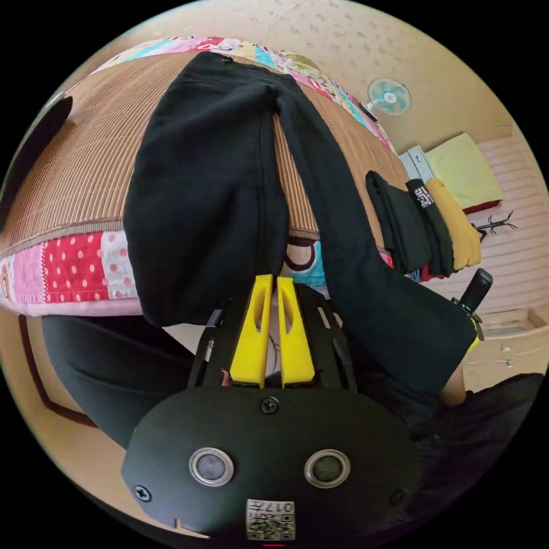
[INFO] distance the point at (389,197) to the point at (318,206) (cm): 35.6
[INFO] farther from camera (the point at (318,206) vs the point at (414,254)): point at (414,254)
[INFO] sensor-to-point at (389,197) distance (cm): 41.3
